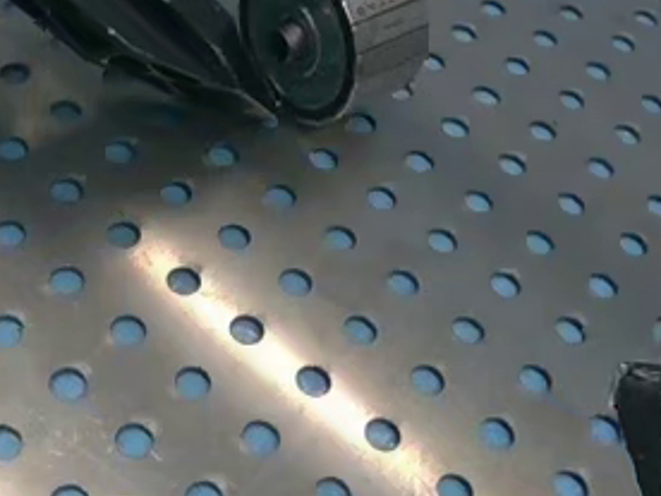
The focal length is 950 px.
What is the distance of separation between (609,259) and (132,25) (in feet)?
0.409

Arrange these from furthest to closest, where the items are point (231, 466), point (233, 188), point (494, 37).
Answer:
point (494, 37), point (233, 188), point (231, 466)

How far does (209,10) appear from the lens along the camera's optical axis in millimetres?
225

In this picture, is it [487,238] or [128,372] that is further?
[487,238]

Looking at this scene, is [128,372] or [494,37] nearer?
[128,372]

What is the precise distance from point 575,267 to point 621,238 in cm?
2.0

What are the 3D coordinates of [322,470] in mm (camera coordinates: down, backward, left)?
(43, -182, 2)

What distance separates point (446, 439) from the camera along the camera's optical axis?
7.63 inches

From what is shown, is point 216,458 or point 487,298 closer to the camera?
point 216,458

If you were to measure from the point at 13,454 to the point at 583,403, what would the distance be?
11.9cm

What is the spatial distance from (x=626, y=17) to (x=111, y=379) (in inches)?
7.77

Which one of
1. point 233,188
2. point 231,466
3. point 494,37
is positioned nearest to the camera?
point 231,466

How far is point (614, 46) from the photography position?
0.944ft

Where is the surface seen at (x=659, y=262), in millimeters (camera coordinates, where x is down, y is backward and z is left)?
(4, -241, -78)

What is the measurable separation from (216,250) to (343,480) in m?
0.057

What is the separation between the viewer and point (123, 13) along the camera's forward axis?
7.95 inches

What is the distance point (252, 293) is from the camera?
202 mm

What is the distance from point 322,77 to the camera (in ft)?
0.744

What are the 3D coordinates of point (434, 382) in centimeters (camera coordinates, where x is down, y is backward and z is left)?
(2.8, -20.4, -2.1)

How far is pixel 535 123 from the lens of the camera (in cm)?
26.0

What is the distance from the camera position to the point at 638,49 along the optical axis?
0.289m

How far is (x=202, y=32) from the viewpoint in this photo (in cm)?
21.5

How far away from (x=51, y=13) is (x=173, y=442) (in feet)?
0.312
